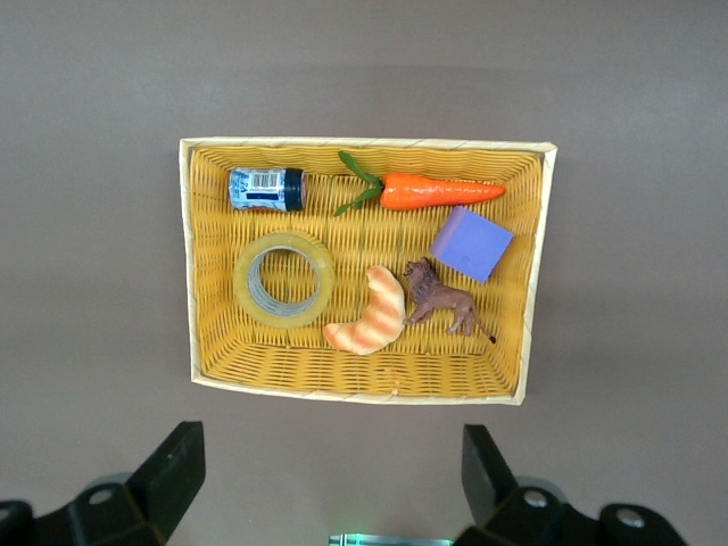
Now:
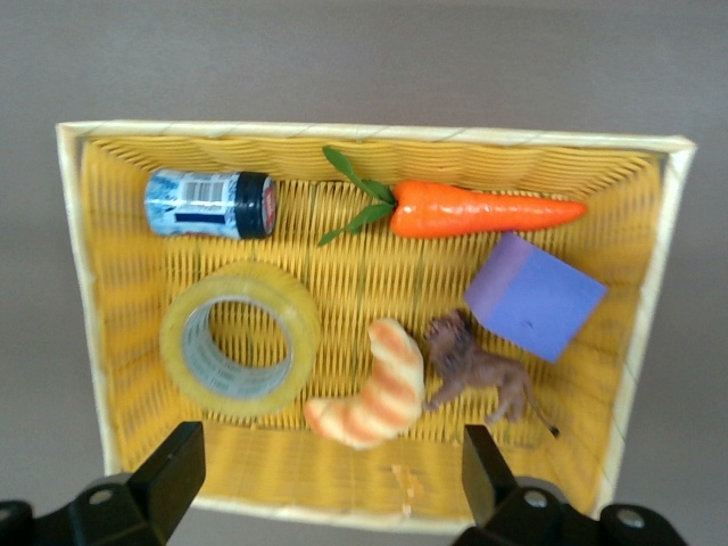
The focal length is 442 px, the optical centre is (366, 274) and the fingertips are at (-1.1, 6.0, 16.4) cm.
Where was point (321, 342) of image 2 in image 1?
[335, 284]
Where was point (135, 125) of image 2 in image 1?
[226, 140]
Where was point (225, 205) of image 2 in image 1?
[278, 188]
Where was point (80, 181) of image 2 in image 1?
[189, 174]
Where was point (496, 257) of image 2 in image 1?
[448, 221]
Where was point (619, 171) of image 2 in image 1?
[519, 164]
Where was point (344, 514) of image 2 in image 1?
[352, 395]
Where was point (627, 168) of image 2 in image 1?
[523, 163]
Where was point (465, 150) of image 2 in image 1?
[424, 152]
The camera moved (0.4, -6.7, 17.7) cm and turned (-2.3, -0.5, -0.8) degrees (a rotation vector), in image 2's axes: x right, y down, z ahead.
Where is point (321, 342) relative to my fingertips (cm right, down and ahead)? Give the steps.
Same point in image 1: (335, 284)
Lens distortion: small
With the camera's turn undone = (335, 284) rotated by (2.3, 0.5, 0.8) degrees = (339, 266)
Parallax in y = 266 - 342 = -76 px
Pixels from centre = 266 - 274 = -8 px
Depth = (focal length * move down - pixels from centre * move ahead) / parallax = (442 * (-6.7) - (-8) * 17.7) / (-76) = (-2961.4 - (-141.6)) / (-76) = -2819.8 / (-76) = 37.1 cm
Right of the camera = (x - centre x) * depth / focal length = (321 - 366) * 37.1 / 442 = -3.8 cm
Down from the camera = (y - centre y) * depth / focal length = (342 - 274) * 37.1 / 442 = 5.7 cm
Offset = (right, down, depth) - fingertips = (-3.8, 5.7, 37.1) - (-1.1, 6.0, 16.4) = (-2.7, -0.3, 20.7) cm
If I closed now, would that point be between the fingertips? no
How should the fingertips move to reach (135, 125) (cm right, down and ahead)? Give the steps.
Same point in image 1: (226, 140)
Lens distortion: small
With the camera's turn undone = (226, 140) rotated by (2.3, 0.5, 0.8) degrees = (230, 119)
Parallax in x = 230 - 135 = 95 px
Pixels from centre = 230 - 366 = -136 px
Depth = (focal length * move right - pixels from centre * move ahead) / parallax = (442 * 0.4 - (-136) * 17.7) / 95 = (176.8 - (-2407.2)) / 95 = 2584 / 95 = 27.2 cm
Right of the camera ≈ -14.3 cm
Down from the camera ≈ -9.3 cm
Offset = (right, down, depth) - fingertips = (-14.3, -9.3, 27.2) - (-1.1, 6.0, 16.4) = (-13.2, -15.3, 10.8) cm
If I closed now, would that point be between the fingertips? no
